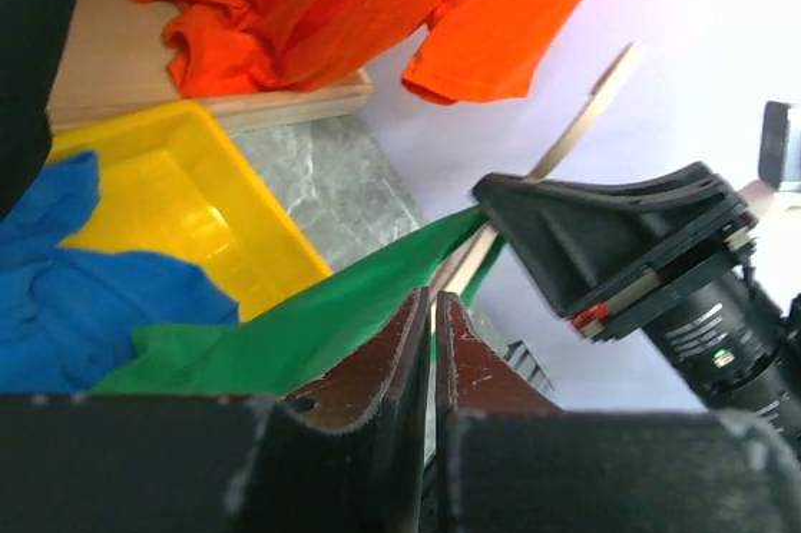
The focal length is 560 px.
- By how much should the gripper move forward to bring its tips level with the crumpled bright blue garment at (x=86, y=275)?
- 15.3 centimetres.
- am i left of the crumpled bright blue garment at (x=86, y=275)
Write 1 for yes and 0 for no.
- 0
